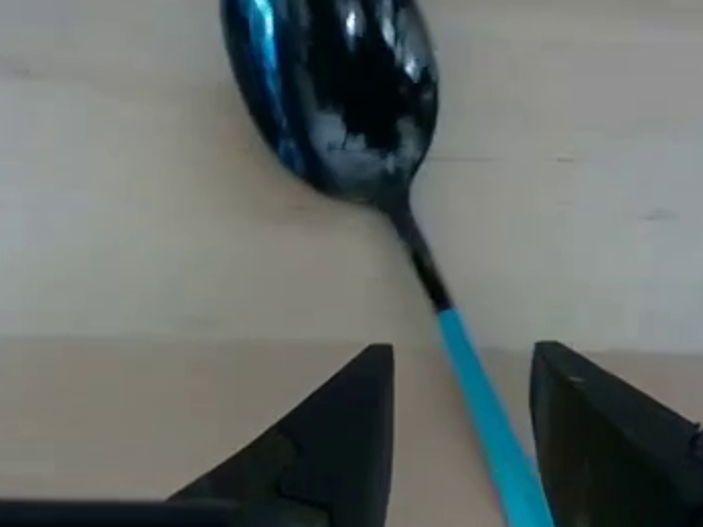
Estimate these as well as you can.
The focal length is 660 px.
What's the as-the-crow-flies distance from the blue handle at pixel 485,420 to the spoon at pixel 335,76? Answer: 7.6 cm
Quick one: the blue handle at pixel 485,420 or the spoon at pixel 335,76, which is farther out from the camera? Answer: the blue handle
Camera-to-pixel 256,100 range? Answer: 10.4 cm
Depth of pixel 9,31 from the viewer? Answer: 10.9 cm
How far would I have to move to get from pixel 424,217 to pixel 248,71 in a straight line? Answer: 4.3 cm
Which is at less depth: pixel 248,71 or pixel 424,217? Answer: pixel 248,71
